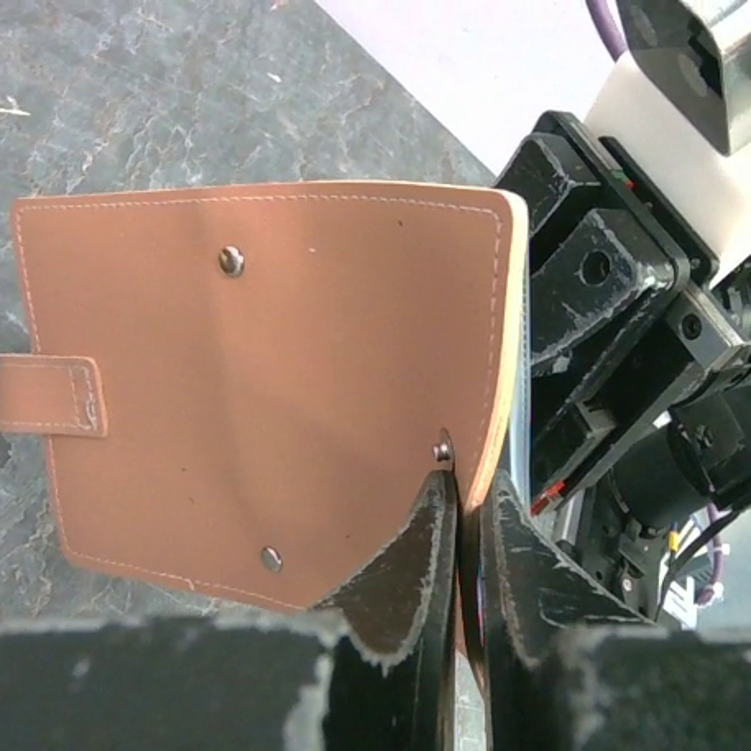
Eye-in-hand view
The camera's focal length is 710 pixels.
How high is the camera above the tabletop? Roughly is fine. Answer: 28 centimeters
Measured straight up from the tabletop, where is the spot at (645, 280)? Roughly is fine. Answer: 22 centimeters
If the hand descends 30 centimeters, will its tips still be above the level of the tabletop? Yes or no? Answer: No
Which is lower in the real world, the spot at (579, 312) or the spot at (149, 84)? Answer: The spot at (149, 84)
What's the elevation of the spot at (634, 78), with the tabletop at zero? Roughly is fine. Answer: 24 centimeters
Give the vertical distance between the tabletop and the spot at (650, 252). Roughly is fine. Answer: 23 centimeters
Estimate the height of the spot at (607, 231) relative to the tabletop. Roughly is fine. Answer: 22 centimeters
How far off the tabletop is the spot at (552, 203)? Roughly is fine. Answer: 21 centimeters
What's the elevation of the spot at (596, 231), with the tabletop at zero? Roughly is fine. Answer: 22 centimeters
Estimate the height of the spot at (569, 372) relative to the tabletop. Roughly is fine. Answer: 19 centimeters
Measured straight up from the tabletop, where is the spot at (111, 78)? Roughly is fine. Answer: 0 centimeters
